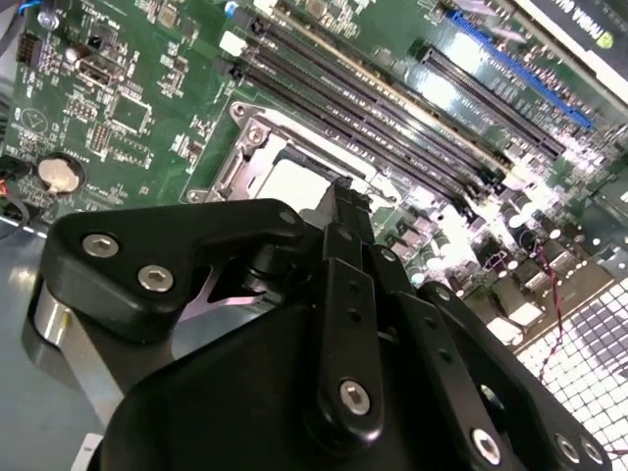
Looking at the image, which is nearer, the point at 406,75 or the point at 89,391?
the point at 89,391

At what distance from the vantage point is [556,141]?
0.621 feet

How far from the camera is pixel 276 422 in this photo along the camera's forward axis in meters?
0.061

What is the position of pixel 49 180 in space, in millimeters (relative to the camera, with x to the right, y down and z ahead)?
(-139, -28, 203)

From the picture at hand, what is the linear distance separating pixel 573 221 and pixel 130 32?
0.253m

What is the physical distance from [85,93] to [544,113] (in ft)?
0.732

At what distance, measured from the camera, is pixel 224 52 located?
0.565 feet

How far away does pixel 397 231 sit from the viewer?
22.9 cm

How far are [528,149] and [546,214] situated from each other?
4.7cm

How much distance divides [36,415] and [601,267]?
0.934 feet

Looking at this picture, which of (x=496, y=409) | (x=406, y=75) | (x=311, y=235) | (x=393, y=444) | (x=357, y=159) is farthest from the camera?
(x=357, y=159)

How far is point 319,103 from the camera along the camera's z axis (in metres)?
0.184

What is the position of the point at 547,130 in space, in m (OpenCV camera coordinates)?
(0.119, -0.052, 0.195)

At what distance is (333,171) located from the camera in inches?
8.00

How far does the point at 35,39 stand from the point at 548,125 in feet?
0.794

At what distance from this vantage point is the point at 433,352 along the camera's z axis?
3.18 inches

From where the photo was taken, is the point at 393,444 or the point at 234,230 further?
the point at 234,230

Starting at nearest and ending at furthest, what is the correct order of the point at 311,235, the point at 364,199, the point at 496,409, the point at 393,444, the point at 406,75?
the point at 393,444
the point at 496,409
the point at 311,235
the point at 364,199
the point at 406,75

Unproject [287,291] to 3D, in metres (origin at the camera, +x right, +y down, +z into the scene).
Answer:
(-0.007, 0.016, 0.110)

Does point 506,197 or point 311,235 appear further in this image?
point 506,197

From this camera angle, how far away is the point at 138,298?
0.218ft

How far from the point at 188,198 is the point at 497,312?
0.193 metres

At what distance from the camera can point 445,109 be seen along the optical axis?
0.188 m
